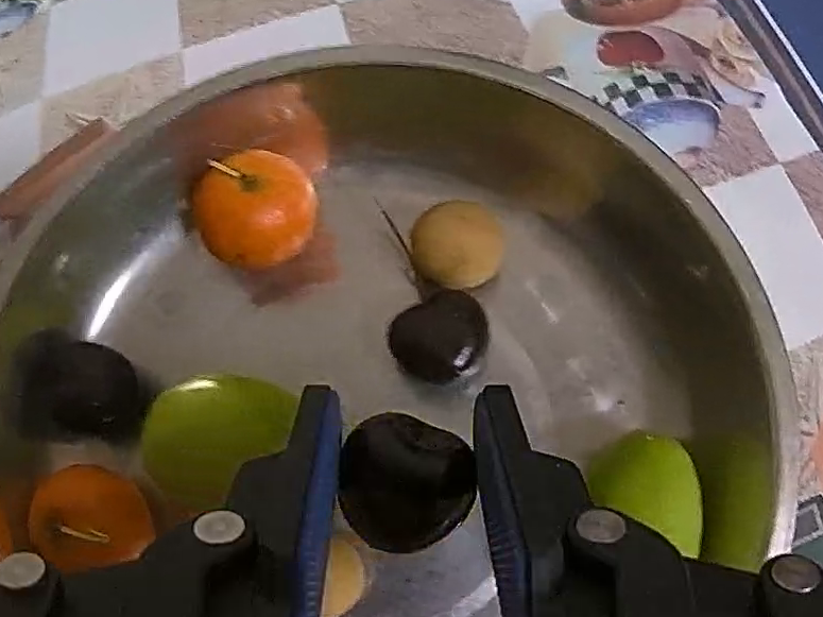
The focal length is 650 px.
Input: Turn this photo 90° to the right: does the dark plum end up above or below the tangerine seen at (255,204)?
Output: below
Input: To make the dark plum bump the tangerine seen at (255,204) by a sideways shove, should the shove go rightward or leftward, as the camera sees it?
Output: leftward
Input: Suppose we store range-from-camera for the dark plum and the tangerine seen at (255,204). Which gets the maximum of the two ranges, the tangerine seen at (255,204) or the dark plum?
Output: the tangerine
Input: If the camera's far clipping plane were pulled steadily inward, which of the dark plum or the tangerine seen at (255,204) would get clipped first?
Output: the tangerine
